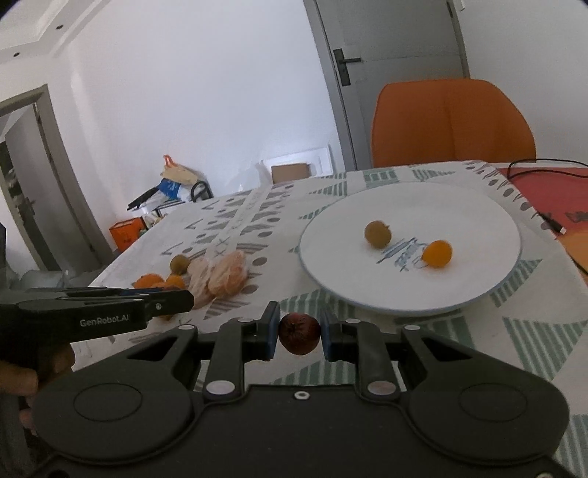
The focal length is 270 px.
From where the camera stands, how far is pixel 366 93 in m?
1.399

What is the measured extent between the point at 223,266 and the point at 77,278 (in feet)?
10.138

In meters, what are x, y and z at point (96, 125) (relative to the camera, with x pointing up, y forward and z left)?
(1.075, 1.816, 1.877)

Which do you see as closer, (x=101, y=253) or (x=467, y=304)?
(x=467, y=304)

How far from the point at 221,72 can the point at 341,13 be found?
0.845 meters

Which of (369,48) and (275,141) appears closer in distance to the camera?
(369,48)

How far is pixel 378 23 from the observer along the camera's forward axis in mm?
1144

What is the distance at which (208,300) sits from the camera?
0.273 meters

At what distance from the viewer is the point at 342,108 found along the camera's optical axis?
1.471 m

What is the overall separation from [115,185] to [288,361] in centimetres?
269.1

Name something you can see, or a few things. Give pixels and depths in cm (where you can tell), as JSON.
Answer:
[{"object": "white plate", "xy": [478, 221], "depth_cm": 23.2}, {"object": "green fruit", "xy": [377, 234], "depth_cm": 26.7}, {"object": "black cable", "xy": [544, 217]}, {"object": "red mat", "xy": [551, 191]}, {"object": "small orange", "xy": [436, 253], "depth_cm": 21.9}]

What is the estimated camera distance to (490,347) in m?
0.148

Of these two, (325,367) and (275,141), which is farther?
(275,141)

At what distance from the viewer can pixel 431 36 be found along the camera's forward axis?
1108mm

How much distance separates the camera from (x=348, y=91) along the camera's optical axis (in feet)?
4.628

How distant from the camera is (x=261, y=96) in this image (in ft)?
5.034

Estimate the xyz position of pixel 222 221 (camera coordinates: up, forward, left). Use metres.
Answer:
(0.037, 0.451, 0.134)

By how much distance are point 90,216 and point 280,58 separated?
2258 millimetres
